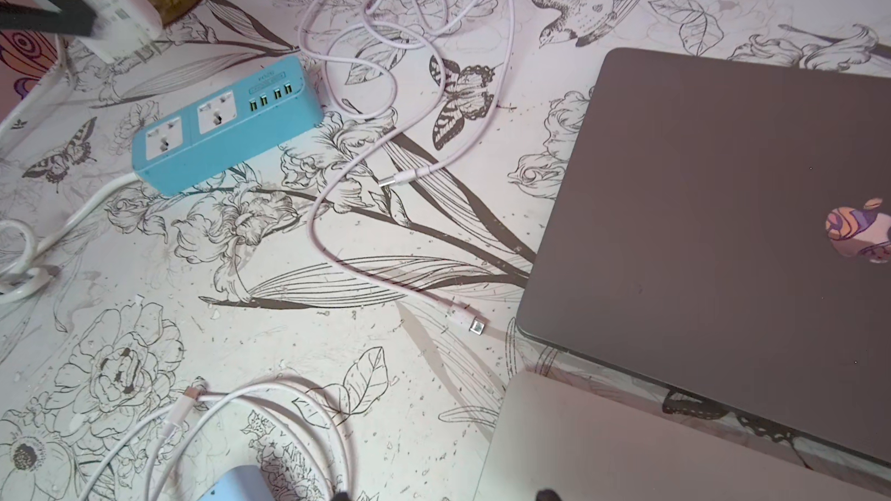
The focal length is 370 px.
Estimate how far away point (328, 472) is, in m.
0.220
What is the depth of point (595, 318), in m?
0.207
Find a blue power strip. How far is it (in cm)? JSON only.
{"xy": [262, 111], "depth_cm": 29.7}
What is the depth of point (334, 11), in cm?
37.4
